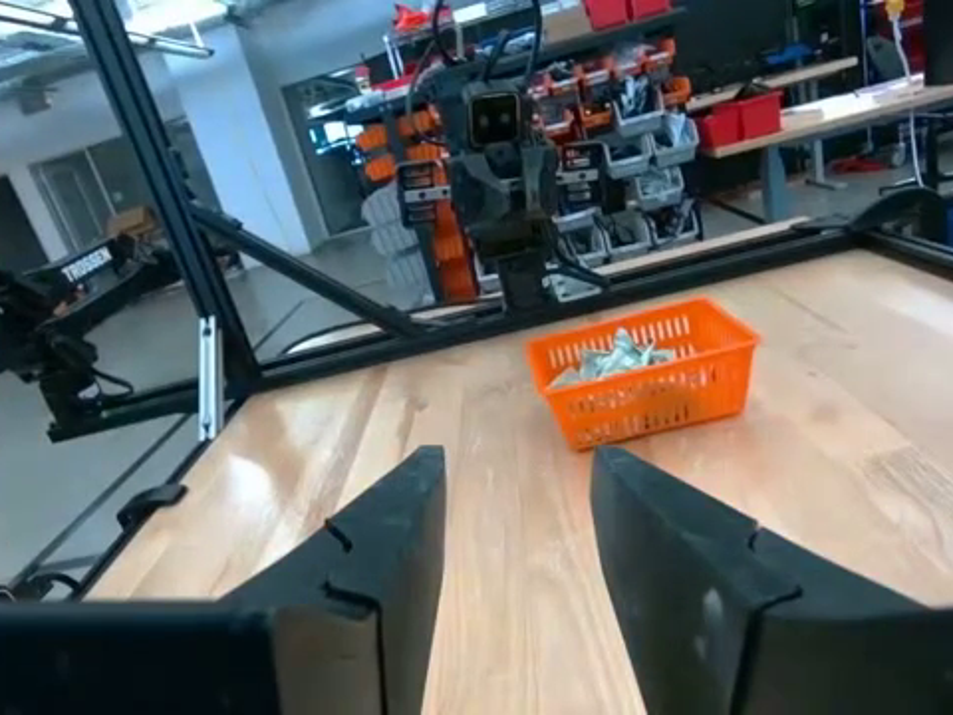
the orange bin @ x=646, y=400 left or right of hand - Right
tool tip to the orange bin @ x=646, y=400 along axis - 31cm
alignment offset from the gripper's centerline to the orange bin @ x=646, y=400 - 12cm to the right, 12cm down
